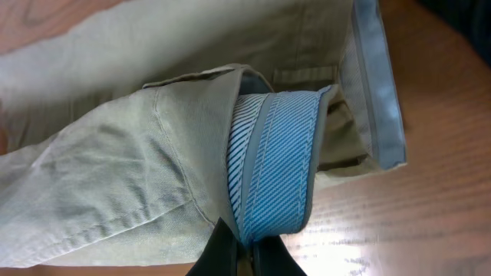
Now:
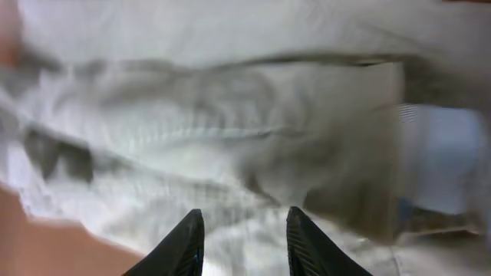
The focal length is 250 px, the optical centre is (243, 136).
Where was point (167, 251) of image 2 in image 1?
on the gripper
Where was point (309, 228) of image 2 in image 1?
on the gripper
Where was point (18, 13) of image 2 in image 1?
out of view
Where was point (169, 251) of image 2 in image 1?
on the gripper
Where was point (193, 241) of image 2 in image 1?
on the gripper
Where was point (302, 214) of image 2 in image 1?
on the gripper
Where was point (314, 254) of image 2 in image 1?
on the gripper
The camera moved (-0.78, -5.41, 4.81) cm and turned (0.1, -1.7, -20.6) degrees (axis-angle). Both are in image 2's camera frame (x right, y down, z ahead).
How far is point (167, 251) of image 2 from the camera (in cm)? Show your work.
In image 1: it moves with the camera, so can't triangulate
Depth ≈ 6.3 cm
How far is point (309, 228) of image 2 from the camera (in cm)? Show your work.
In image 1: it moves with the camera, so can't triangulate
Depth ≈ 7.4 cm
